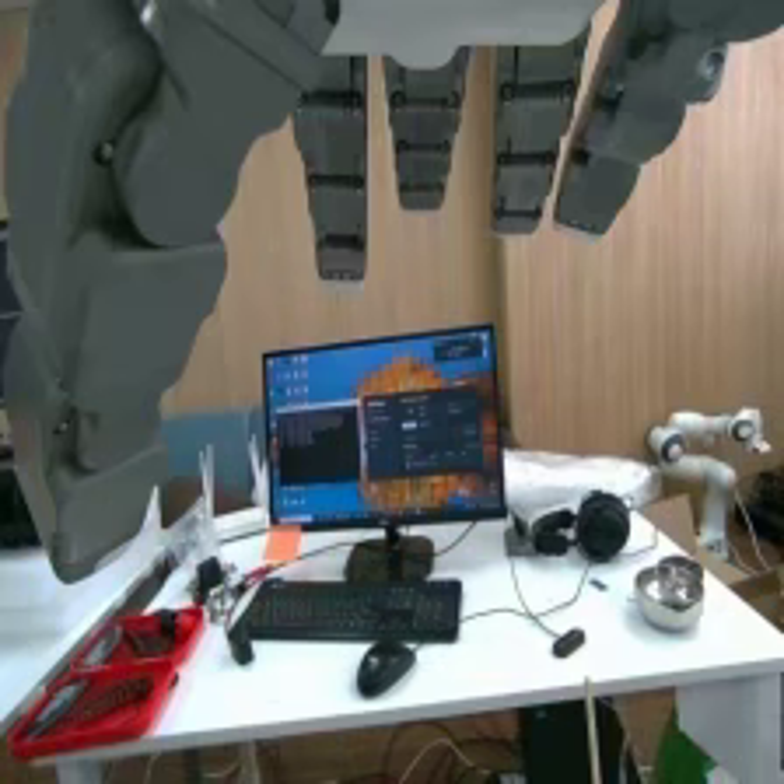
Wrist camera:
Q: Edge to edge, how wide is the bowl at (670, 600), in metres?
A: approx. 0.106 m
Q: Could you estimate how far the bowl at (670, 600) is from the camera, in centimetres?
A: approx. 80.4 cm
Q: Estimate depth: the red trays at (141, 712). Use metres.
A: approx. 0.748 m
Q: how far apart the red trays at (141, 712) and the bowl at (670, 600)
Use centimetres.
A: approx. 87.3 cm
